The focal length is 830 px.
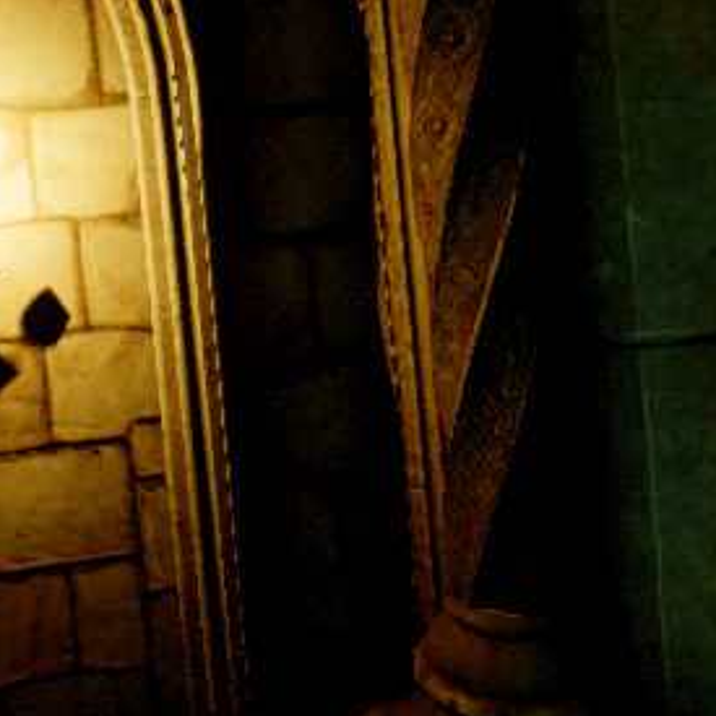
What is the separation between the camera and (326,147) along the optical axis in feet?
9.76

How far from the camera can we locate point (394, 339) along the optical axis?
309 cm

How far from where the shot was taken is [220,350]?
2.95 metres

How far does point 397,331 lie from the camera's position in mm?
3076

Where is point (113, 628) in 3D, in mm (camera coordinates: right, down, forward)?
(-968, 1029, 3313)

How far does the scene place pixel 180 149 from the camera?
288cm

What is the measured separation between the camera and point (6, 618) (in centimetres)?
324

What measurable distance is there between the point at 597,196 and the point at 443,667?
1.60 metres

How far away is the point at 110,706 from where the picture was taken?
3.37 metres

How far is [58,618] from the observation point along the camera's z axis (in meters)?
3.28

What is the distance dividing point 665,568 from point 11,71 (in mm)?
2797

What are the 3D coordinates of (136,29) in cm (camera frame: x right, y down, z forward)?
(-83, -123, 289)

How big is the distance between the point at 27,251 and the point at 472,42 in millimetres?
1785

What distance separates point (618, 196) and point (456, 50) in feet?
2.19

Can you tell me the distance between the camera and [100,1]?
2.93 metres

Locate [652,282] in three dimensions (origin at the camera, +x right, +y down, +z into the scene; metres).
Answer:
(0.86, -0.25, 2.63)

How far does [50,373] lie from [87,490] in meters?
0.48
